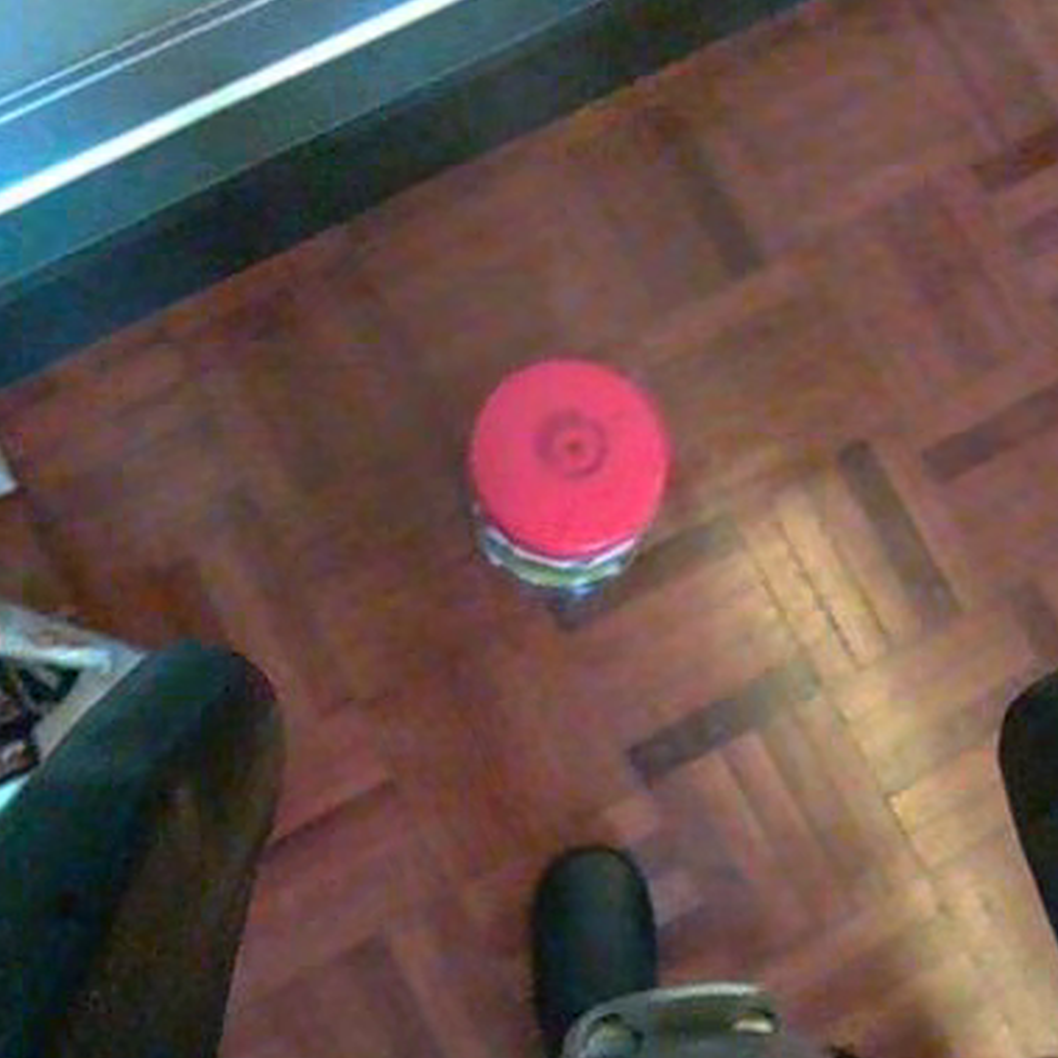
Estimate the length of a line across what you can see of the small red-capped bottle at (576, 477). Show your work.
Physical size ≈ 10.1 cm
Edge pixels: (467, 451), (662, 499)
Apparent size = √((662 - 467)² + (499 - 451)²) = 201 px
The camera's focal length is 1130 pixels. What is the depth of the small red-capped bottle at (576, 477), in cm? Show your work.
Distance = focal length · physical size / apparent size = 1130 · 10.1 / 201 = 56.8 cm
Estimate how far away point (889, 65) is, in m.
0.72
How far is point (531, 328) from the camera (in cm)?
68.9
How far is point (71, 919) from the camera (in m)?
0.06
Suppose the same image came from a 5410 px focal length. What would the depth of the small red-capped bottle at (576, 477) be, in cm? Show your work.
Distance = focal length · physical size / apparent size = 5410 · 10.1 / 201 = 271.8 cm
